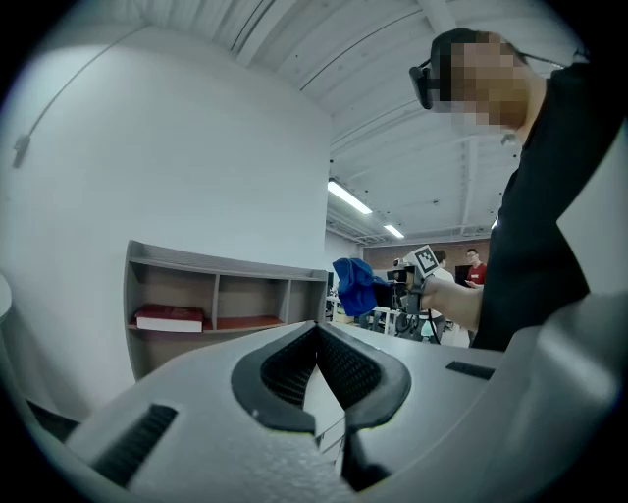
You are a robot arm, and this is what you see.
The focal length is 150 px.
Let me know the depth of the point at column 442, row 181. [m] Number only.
1.90
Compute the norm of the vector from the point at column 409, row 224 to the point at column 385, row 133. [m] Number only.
3.13
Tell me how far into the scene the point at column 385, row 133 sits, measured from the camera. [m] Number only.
1.37
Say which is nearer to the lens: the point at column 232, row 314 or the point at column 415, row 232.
point at column 232, row 314
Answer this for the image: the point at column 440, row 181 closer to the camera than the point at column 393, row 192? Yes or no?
Yes.
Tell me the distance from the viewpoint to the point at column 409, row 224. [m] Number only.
3.79
